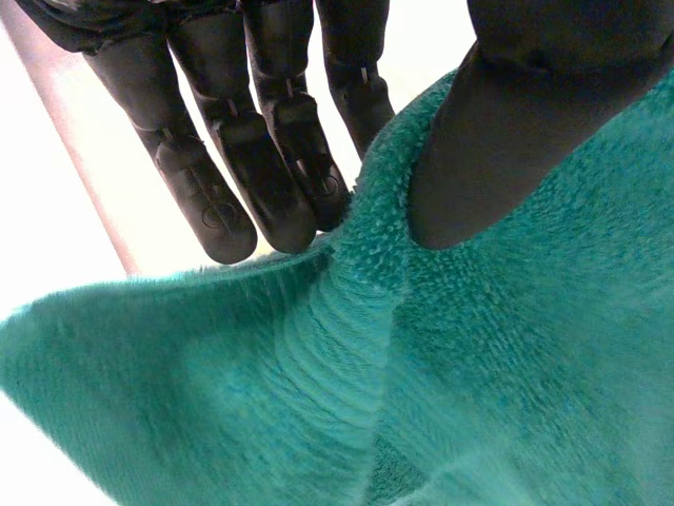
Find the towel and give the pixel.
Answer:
[442,389]

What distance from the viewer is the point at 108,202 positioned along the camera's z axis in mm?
735

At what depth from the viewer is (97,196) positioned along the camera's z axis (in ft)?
2.424

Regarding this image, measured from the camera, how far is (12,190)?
67.5cm

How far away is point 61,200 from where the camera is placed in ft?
2.311

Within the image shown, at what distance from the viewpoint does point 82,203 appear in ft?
2.364

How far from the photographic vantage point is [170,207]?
728mm

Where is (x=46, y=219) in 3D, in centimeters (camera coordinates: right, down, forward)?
(-48.2, -6.1, 67.9)

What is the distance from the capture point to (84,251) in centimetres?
67.9

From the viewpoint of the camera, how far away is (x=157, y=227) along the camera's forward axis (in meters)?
0.714

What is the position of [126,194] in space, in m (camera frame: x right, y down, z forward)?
(-0.377, -0.111, 0.734)
